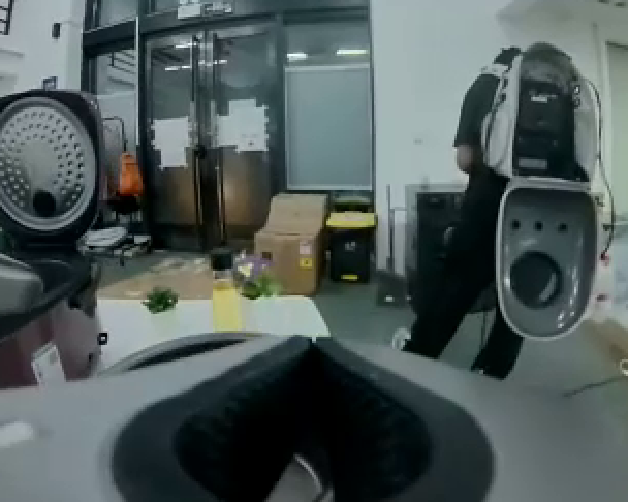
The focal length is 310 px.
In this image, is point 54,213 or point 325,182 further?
point 325,182

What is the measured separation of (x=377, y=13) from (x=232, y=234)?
8.704 feet

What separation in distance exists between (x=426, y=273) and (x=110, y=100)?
12.643 ft

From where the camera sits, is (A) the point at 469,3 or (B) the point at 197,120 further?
(B) the point at 197,120

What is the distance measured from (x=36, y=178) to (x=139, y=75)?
10.911 ft

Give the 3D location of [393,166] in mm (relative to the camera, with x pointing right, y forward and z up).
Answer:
(710, 2636, 735)

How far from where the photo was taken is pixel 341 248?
2.542m

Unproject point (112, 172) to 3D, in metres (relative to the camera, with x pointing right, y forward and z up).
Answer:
(-2.317, 3.132, 0.815)

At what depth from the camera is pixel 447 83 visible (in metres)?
2.307

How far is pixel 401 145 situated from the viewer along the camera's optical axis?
8.408ft

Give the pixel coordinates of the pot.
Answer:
(281, 500)

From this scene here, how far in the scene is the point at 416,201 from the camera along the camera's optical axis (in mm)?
1971

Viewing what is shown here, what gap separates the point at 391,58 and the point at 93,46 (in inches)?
139.14

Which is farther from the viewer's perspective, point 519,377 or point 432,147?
point 432,147

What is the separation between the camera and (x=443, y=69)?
227.2 centimetres

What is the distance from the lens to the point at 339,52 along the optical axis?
260.6cm

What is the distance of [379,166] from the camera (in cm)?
266.8

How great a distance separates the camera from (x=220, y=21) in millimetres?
2587
